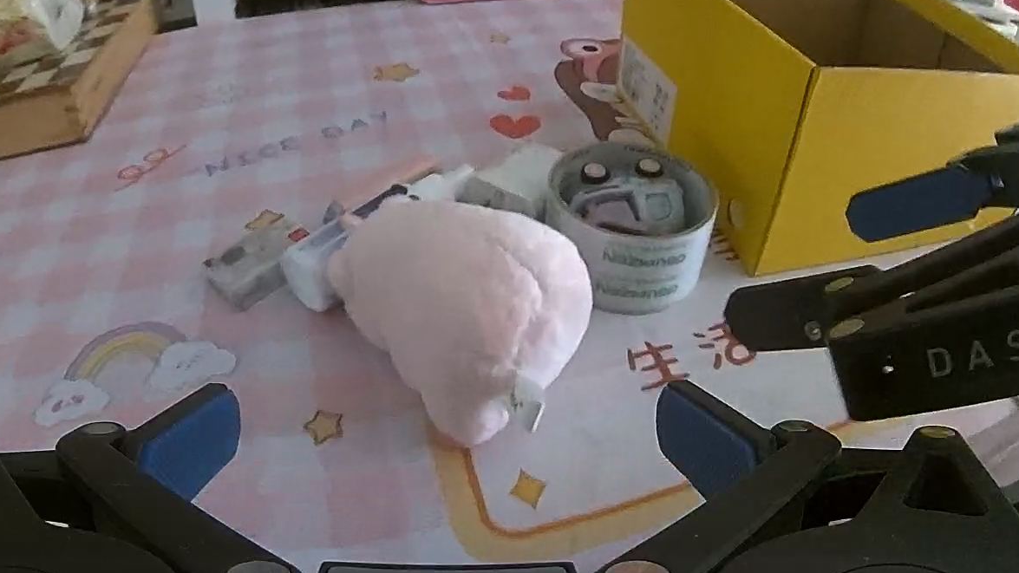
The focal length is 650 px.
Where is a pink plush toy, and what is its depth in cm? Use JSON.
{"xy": [466, 309], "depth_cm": 21.2}
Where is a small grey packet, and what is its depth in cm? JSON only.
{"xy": [244, 270], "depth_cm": 30.4}
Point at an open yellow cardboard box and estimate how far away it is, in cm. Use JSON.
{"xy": [822, 120], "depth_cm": 24.6}
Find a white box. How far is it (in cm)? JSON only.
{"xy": [517, 179], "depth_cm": 33.5}
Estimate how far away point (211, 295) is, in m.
0.311
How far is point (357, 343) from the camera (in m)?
0.284
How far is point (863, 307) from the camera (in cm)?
11.3
